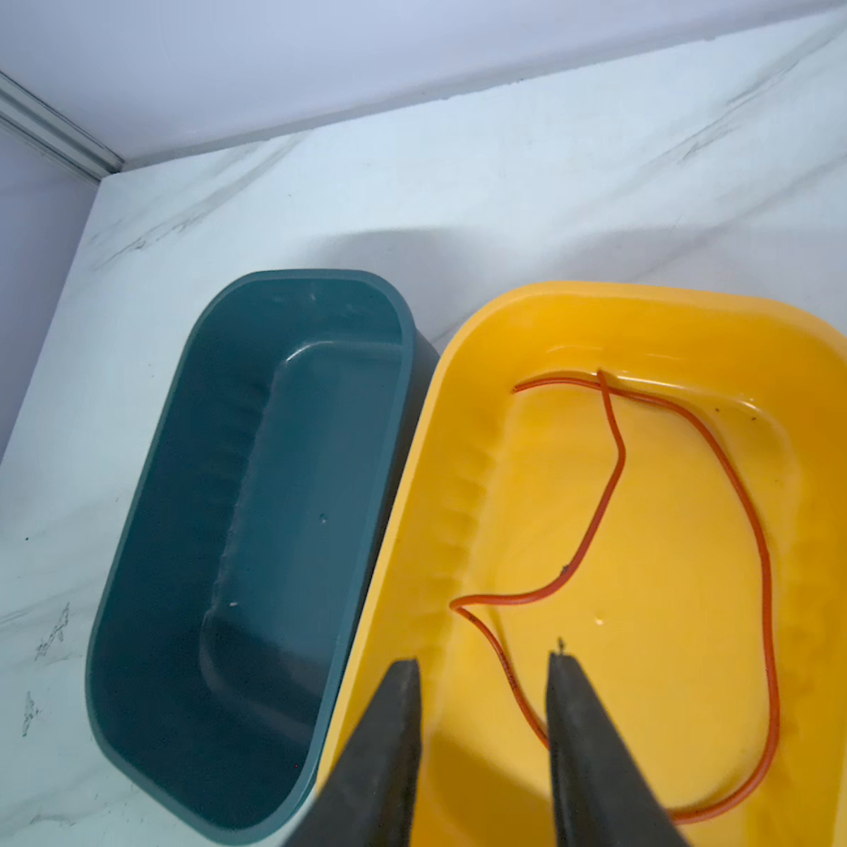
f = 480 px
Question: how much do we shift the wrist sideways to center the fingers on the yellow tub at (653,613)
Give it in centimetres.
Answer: Right by 7.9cm.

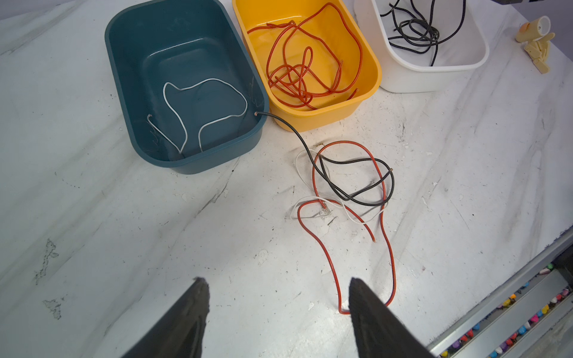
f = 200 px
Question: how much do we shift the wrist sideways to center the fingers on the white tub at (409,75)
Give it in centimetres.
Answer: Right by 19.3cm.

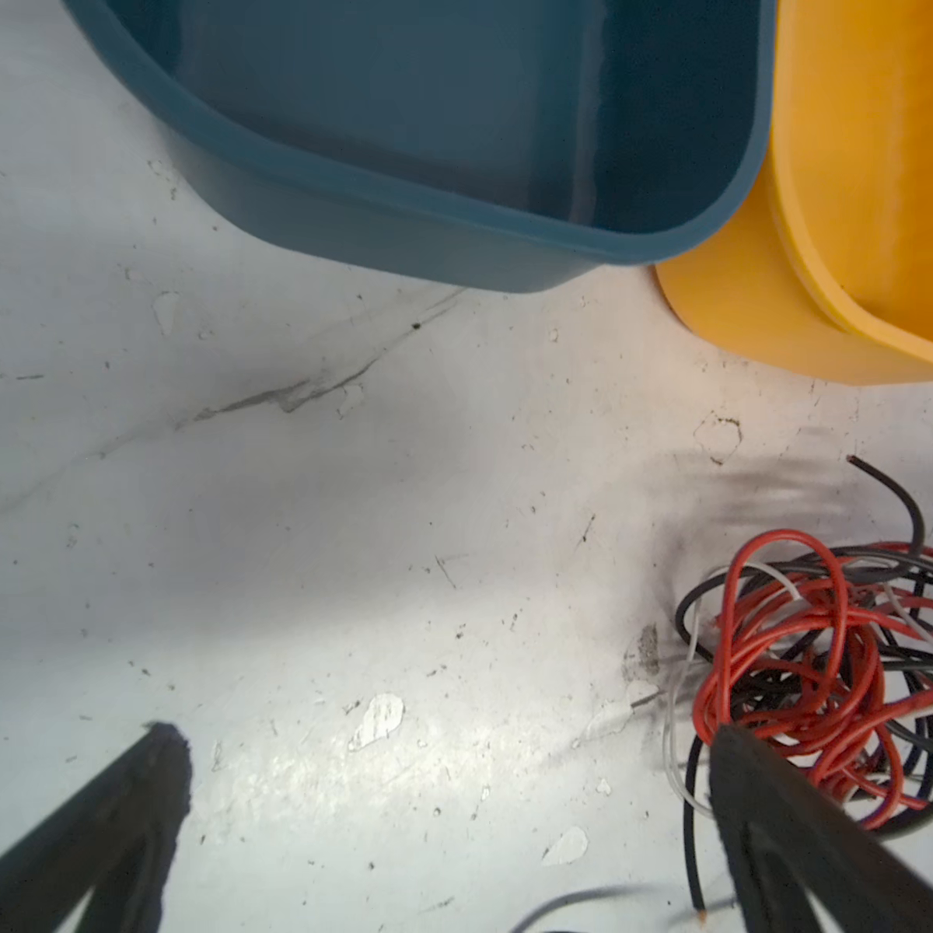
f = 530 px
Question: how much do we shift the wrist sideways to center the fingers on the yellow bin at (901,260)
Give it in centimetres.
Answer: Right by 21.0cm.

